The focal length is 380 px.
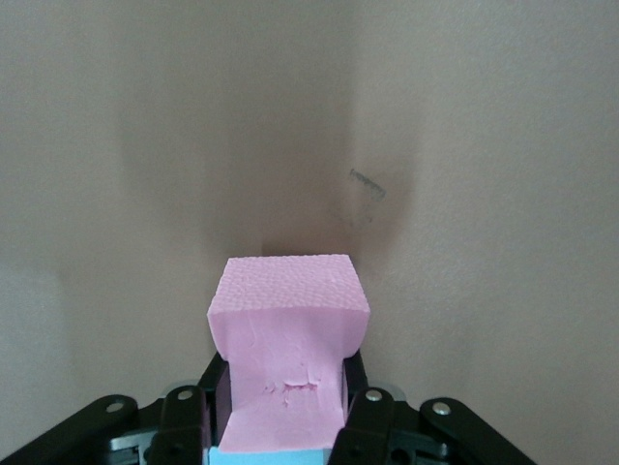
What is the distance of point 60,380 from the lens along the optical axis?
0.239 meters

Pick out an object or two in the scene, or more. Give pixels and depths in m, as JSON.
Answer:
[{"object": "pink cube", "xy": [287, 362], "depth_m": 0.143}]

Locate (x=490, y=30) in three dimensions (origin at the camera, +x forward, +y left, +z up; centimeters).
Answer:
(15.4, -7.4, 8.6)

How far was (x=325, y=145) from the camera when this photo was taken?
0.177 m

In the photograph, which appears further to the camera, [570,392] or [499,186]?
[570,392]

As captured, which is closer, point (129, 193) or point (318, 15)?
point (318, 15)

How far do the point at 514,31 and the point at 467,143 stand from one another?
0.155 feet

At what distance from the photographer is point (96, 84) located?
0.604ft

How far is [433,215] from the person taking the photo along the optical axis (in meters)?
0.178

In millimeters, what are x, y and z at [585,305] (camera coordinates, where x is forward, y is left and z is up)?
(179, -132, -33)

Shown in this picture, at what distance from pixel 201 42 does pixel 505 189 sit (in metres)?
0.155

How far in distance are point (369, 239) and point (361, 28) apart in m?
0.095

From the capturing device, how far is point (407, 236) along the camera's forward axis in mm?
183

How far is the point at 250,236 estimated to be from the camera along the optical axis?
0.638 feet

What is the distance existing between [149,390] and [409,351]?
0.160m

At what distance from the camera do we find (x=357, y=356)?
14.7cm

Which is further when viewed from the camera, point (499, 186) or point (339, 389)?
point (499, 186)

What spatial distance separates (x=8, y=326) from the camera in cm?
23.3
